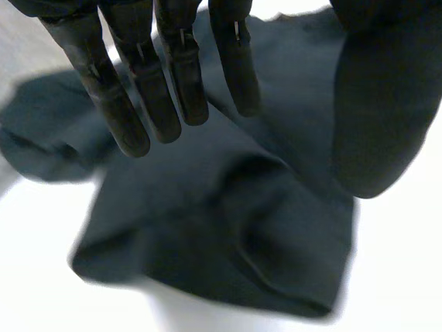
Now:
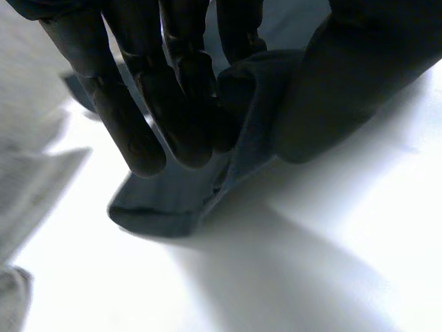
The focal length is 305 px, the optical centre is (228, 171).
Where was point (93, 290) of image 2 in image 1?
[16, 276]
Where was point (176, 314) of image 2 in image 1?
[97, 304]
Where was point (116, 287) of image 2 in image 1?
[41, 274]
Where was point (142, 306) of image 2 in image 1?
[64, 295]
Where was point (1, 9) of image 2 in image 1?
out of view
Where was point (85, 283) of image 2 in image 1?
[9, 269]
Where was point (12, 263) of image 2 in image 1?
out of view
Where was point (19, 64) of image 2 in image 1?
out of view
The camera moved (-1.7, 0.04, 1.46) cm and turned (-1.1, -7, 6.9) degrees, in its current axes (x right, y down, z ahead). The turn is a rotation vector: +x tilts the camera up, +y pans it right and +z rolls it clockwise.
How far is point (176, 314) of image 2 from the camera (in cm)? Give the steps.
In image 1: (97, 304)
Lens distortion: small
Without the rotation = (97, 304) rotated by (1.1, 7, -6.9) degrees = (155, 304)
Parallax in x = 155 − 176 = -21 px
Pixels from centre = 155 − 228 = -73 px
Depth = (focal length × move right − pixels from centre × move ahead) / parallax = (305 × (-1.7) − (-73) × 1.46) / (-21) = (-518.5 − (-106.58)) / (-21) = -411.92 / (-21) = 19.6 cm
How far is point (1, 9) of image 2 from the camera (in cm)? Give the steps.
In image 1: out of view, so can't triangulate
Depth ≈ 55.8 cm
